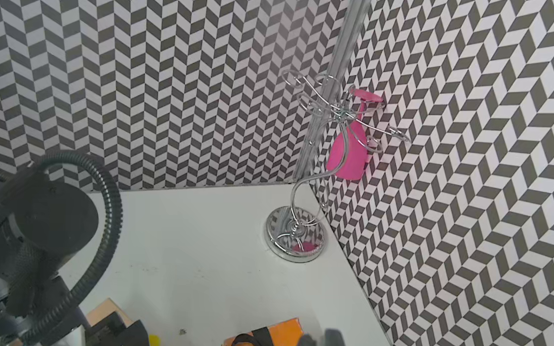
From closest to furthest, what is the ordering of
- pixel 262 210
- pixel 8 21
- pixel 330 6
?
pixel 8 21, pixel 330 6, pixel 262 210

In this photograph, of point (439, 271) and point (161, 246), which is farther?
point (161, 246)

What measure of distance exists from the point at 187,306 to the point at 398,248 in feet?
1.333

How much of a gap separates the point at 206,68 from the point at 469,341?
645mm

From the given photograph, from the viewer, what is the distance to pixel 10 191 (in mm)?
256

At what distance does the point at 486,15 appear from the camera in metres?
0.471

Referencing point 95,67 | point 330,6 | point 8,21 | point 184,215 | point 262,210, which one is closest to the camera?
point 8,21

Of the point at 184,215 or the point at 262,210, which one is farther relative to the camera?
the point at 262,210

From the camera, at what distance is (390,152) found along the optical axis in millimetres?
658

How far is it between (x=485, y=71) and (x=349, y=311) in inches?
19.98

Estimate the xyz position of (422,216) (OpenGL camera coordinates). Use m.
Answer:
(0.260, -0.071, -0.598)

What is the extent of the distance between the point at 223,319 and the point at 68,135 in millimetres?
450

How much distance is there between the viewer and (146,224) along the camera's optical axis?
73.5 centimetres

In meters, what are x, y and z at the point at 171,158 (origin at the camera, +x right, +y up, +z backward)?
(-0.243, 0.032, -0.796)

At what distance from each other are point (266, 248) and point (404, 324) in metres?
0.316

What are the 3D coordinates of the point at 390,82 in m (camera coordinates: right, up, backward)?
(0.224, 0.166, -0.646)

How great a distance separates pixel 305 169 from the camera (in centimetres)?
94.0

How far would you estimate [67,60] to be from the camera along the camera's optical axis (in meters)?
0.593

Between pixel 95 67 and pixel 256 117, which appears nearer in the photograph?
pixel 95 67

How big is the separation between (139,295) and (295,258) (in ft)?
1.076

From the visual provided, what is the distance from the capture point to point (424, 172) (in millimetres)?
590

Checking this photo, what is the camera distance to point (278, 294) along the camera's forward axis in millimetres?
705

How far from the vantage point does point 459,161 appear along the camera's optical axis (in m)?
0.527
